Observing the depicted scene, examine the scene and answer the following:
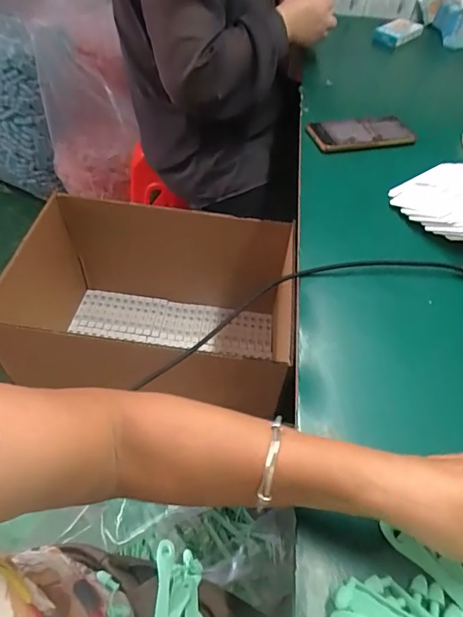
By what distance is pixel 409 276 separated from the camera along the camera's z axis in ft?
1.625

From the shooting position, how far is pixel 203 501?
307 millimetres

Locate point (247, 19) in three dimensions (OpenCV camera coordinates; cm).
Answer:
(2.7, -48.4, 73.1)

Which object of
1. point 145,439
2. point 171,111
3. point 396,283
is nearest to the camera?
point 145,439

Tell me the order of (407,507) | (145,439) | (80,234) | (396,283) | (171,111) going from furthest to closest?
(80,234) → (171,111) → (396,283) → (145,439) → (407,507)

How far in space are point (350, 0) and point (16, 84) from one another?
1223 millimetres

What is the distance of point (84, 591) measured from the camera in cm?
39.8

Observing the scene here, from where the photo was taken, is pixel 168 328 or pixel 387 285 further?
pixel 168 328

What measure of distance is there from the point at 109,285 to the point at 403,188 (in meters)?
0.782

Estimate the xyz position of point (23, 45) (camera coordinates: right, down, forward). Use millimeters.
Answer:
(-731, -925, 1541)

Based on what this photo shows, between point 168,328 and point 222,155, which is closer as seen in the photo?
point 222,155

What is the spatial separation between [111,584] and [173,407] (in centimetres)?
22.2

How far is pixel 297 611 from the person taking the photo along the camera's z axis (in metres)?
0.298

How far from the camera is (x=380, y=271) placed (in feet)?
1.637

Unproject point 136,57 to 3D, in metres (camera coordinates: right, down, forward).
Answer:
(-0.172, -0.455, 0.791)

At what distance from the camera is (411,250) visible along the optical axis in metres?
0.538

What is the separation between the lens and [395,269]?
1.633 feet

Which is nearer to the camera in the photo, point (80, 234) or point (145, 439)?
point (145, 439)

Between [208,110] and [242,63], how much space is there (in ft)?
0.314

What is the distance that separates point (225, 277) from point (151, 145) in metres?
0.353

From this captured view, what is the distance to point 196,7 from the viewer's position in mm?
673

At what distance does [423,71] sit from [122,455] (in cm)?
109.3

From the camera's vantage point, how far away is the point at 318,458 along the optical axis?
0.927ft
